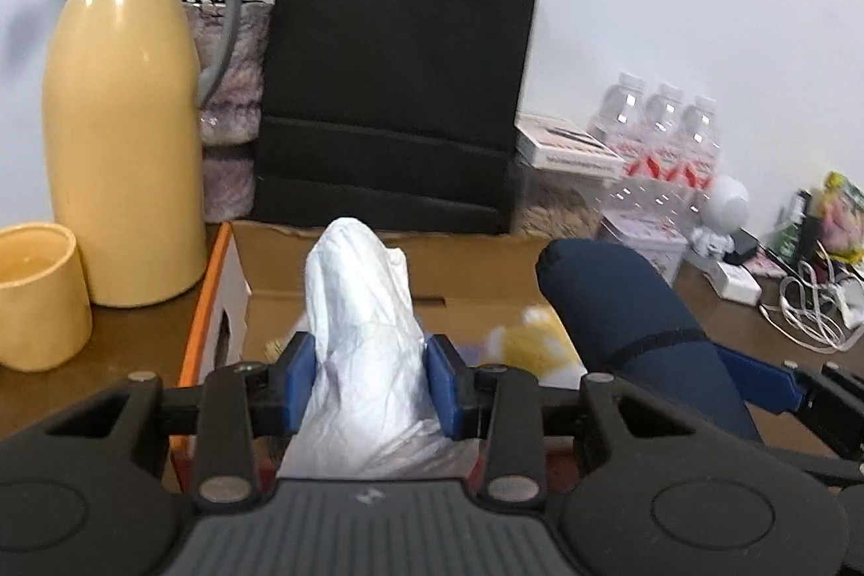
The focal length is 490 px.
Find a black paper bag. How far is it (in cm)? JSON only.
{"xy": [397, 78], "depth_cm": 45.8}
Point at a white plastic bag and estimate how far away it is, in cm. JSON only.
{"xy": [364, 321], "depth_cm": 14.7}
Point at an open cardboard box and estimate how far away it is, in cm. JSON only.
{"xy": [265, 262], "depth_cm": 39.8}
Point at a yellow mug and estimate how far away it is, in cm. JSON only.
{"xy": [15, 302], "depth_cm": 26.0}
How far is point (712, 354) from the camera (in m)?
0.14
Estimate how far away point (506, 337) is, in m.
0.30
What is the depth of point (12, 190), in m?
0.64
